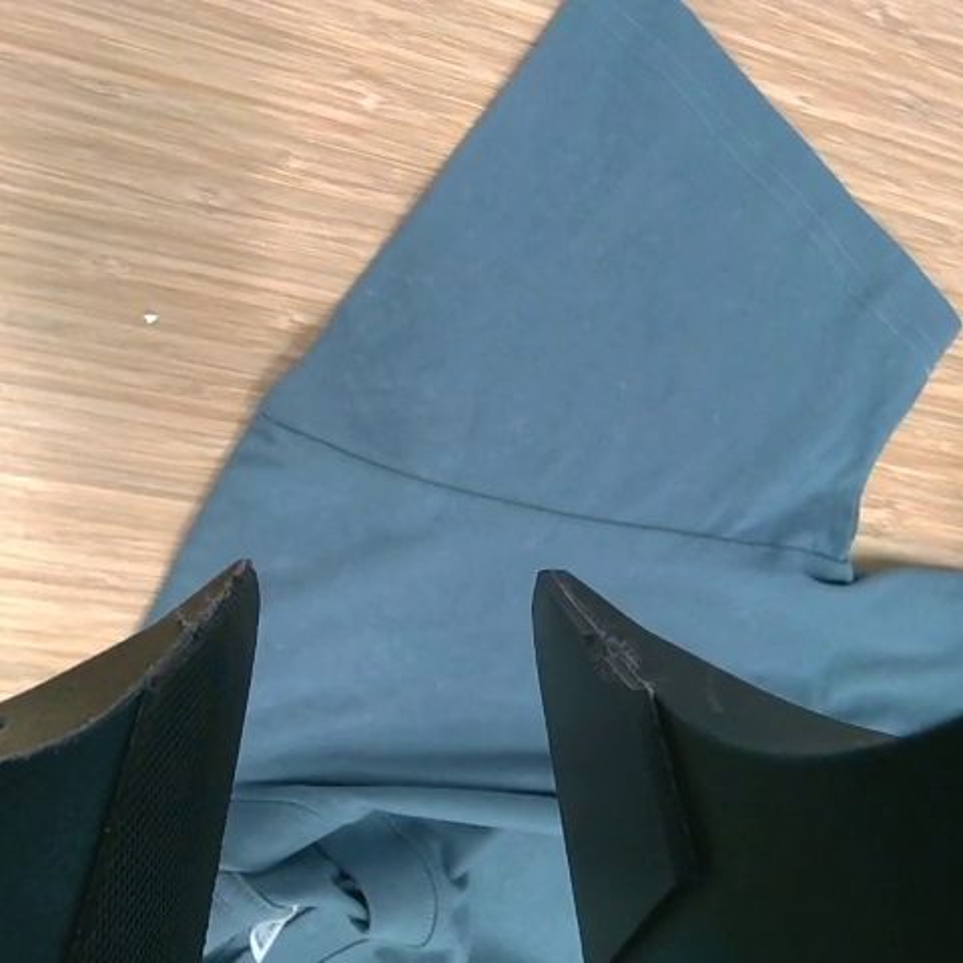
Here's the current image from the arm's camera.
- Is the gripper more to the left than the cloth at (628,360) is? Write 1 for yes and 0 for no.
- 1
- Quick sanity check: is the white label at (267,931) closer than 400 millimeters to the end effector tips? Write 1 for yes and 0 for no.
- 1
- What distance along the pointing axis separates the jaws from the cloth at (628,360)?
- 132 millimeters.
